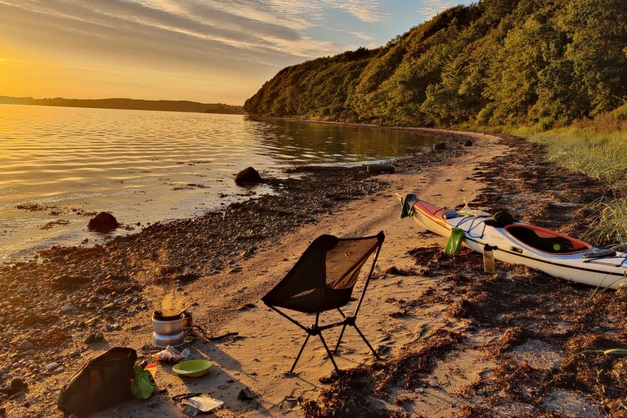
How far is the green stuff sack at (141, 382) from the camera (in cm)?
509.0
